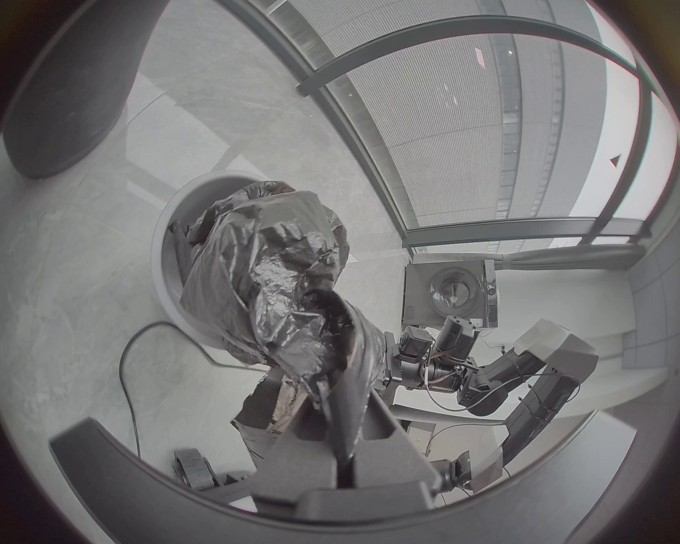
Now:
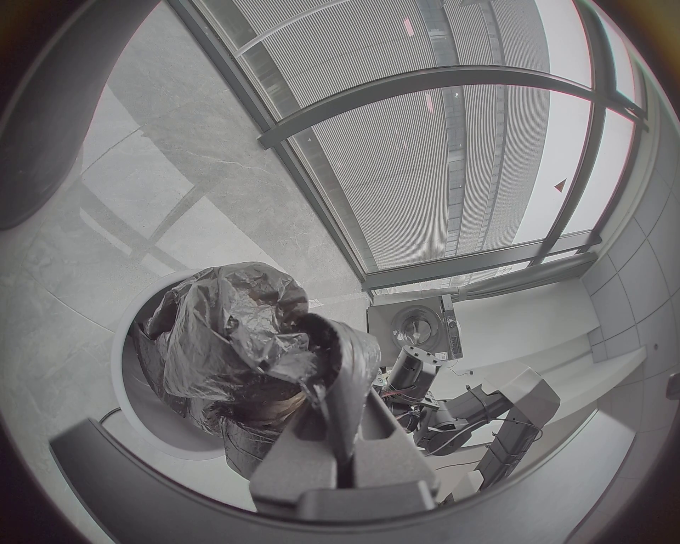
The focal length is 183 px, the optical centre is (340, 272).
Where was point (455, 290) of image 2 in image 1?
[499, 257]
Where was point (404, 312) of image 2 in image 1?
[443, 273]
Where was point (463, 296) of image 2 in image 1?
[506, 265]
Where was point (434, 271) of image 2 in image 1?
[479, 233]
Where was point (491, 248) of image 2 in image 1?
[545, 216]
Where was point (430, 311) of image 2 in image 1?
[470, 274]
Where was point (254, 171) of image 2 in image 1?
[294, 116]
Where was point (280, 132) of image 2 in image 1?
[318, 79]
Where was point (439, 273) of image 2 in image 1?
[484, 235]
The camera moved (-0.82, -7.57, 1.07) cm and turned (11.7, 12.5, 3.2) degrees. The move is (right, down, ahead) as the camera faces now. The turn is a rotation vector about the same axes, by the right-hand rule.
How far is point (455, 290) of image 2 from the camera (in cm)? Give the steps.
Same point in image 1: (499, 257)
Lens distortion: too large to triangulate
Depth by eye: about 158.9 cm
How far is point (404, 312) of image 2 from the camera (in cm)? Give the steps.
Same point in image 1: (443, 273)
Lens distortion: too large to triangulate
Depth by eye: about 154.8 cm
